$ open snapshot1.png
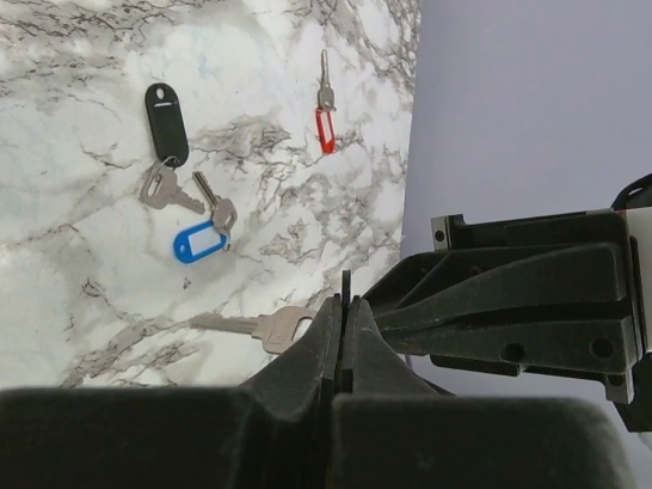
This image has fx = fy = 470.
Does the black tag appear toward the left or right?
left
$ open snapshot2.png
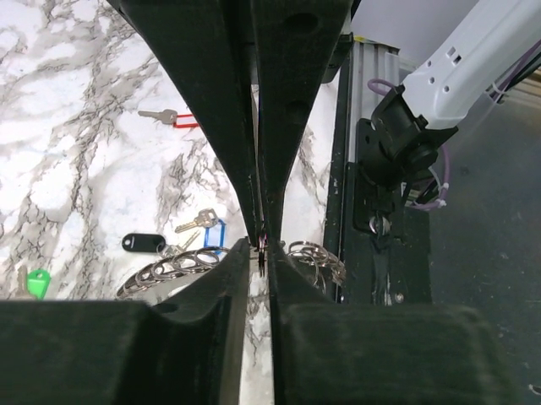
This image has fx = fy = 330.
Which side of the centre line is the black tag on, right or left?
left
